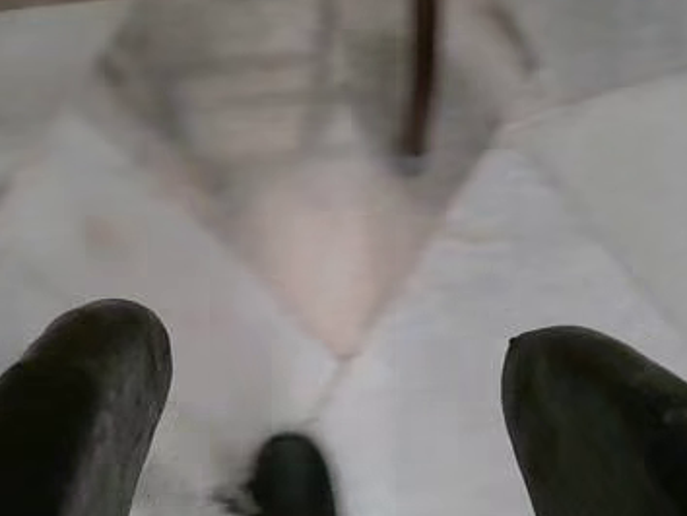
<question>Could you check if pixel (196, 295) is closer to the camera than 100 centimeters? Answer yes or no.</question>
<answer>Yes.</answer>
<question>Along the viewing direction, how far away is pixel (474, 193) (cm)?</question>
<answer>Approximately 66.4 centimeters.</answer>
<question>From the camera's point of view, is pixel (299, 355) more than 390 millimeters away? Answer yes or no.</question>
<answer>Yes.</answer>
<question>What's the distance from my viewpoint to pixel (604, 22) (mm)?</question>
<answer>Approximately 691 millimeters.</answer>
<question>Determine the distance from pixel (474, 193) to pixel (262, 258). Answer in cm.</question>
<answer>Approximately 18.5 centimeters.</answer>
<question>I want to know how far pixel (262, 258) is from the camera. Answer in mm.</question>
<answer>Approximately 644 millimeters.</answer>
